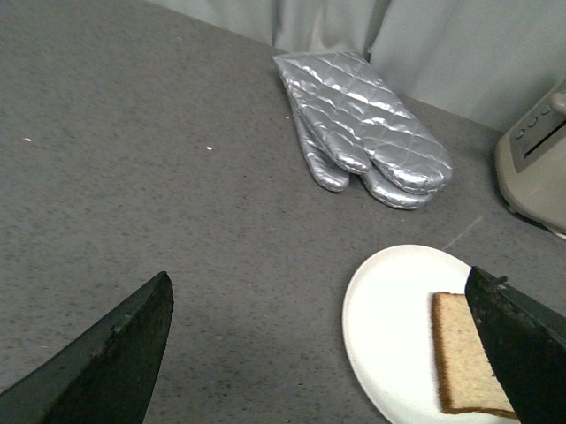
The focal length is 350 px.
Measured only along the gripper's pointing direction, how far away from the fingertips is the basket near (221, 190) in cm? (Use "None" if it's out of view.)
None
